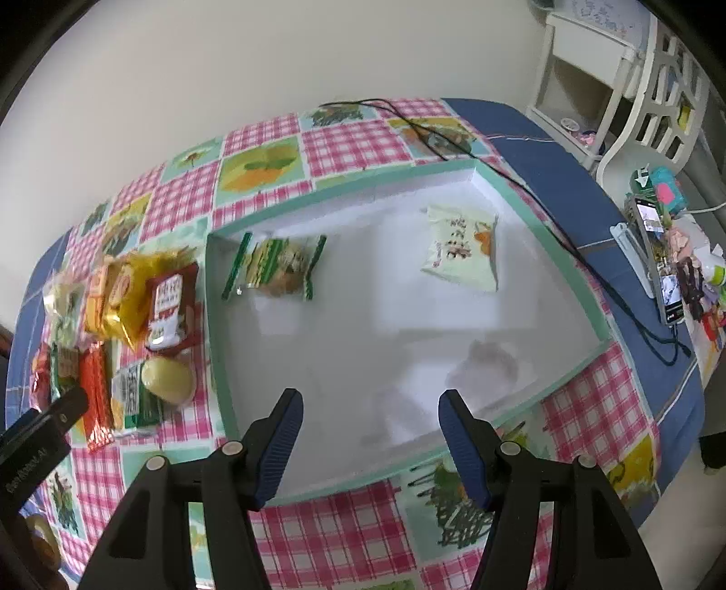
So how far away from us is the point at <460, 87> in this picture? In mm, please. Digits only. 379
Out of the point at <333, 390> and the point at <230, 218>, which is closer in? point at <333, 390>
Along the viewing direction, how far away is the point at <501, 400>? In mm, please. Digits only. 178
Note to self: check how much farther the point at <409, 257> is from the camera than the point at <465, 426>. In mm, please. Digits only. 147
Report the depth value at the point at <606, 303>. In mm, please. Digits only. 209
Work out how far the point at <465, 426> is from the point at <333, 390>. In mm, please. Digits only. 119
